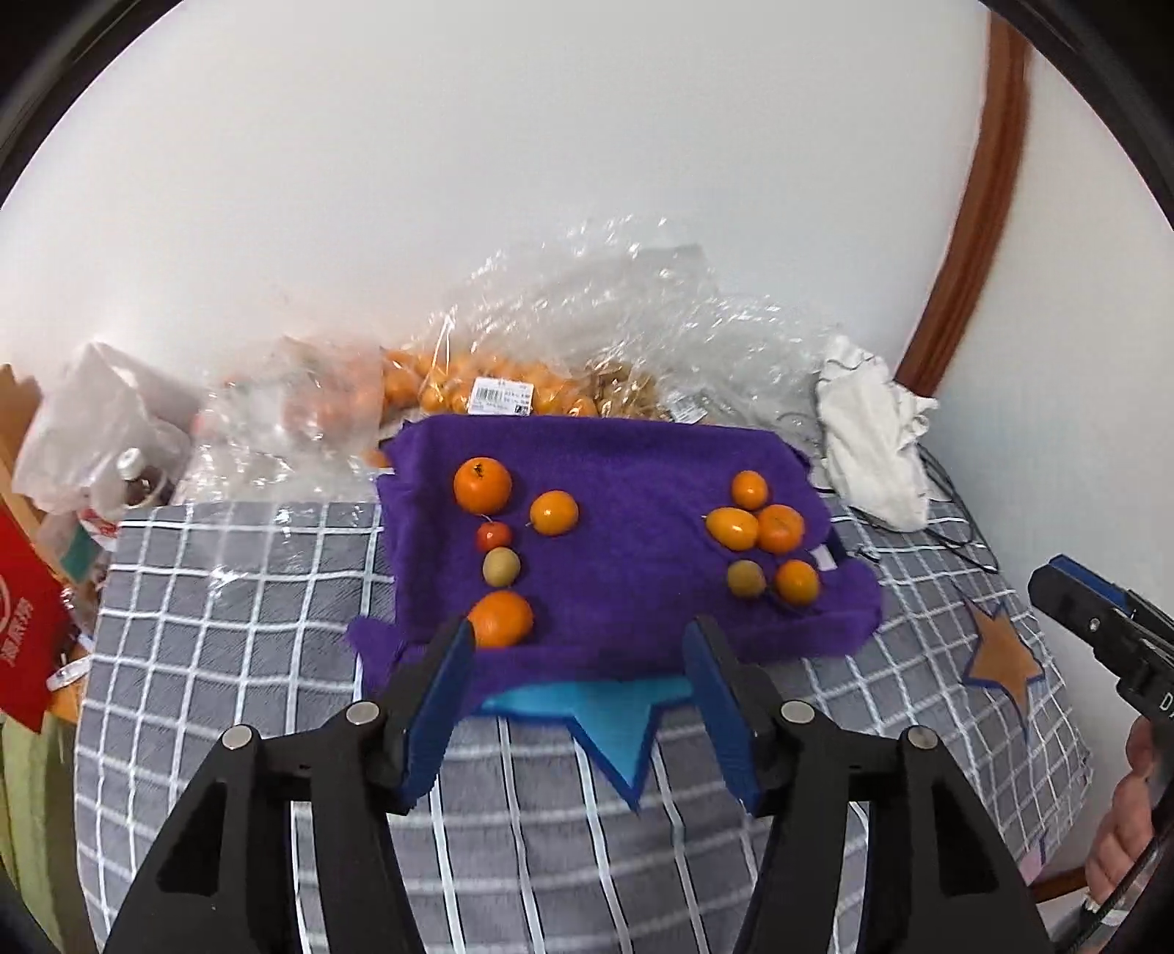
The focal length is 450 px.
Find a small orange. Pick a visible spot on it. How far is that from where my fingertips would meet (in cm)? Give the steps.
Where the fingertips would meet: pixel (579, 626), depth ≈ 13.1 cm
Small orange: pixel (483, 485), depth ≈ 31.0 cm
Ahead = object depth - fingertip depth = 31.0 - 13.1 = 17.9 cm
Right of the fingertips ≈ -6.8 cm
Down from the fingertips ≈ -5.1 cm
Distance = sqrt(ahead^2 + right^2 + down^2) = sqrt(17.9^2 + (-6.8)^2 + (-5.1)^2) = 19.8 cm
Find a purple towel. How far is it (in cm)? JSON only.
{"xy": [613, 591], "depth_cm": 30.2}
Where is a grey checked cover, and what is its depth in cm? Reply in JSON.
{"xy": [230, 604], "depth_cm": 24.0}
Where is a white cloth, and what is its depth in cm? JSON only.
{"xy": [874, 422], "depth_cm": 39.0}
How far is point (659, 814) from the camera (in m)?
0.205
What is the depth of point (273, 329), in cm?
39.0
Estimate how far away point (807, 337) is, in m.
0.460
